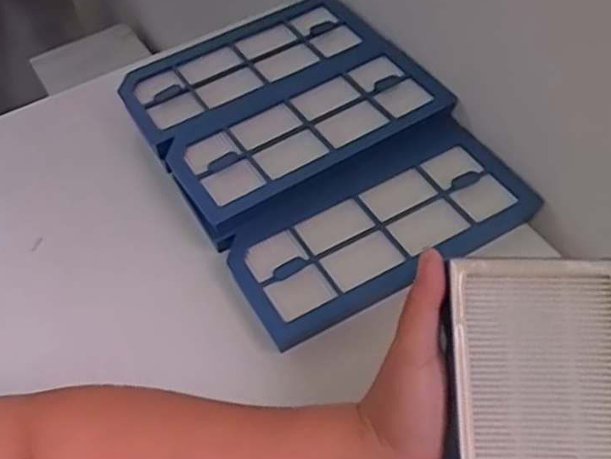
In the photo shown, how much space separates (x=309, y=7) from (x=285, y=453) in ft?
1.315

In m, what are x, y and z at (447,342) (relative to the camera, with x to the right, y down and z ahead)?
(0.064, 0.051, 0.298)

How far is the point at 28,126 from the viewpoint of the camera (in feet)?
1.742

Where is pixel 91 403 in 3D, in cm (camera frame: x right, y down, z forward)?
(-10.8, 8.8, 31.5)

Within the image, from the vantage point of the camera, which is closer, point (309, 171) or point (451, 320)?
point (451, 320)

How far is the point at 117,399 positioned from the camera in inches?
12.60

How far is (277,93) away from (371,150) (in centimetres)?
9.0

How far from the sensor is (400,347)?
301 mm

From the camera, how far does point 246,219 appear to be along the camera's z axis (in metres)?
0.431

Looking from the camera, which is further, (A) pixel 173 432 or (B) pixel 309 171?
(B) pixel 309 171

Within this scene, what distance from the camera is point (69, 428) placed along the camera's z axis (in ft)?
0.984

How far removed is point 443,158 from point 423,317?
0.207 metres

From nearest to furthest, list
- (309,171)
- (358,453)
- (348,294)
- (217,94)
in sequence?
(358,453)
(348,294)
(309,171)
(217,94)

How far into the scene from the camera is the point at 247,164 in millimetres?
458

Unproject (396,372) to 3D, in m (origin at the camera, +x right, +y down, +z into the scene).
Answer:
(0.042, 0.066, 0.300)

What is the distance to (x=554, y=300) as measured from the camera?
0.308 metres

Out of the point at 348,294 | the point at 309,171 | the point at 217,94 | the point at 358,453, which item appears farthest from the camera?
the point at 217,94

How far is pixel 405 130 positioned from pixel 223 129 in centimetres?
13.3

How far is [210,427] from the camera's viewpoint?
1.013ft

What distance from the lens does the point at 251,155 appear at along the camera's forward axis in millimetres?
456

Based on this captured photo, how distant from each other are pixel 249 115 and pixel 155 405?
0.241 meters

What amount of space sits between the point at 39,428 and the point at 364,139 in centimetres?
28.6

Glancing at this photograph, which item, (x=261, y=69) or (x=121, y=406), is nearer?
(x=121, y=406)
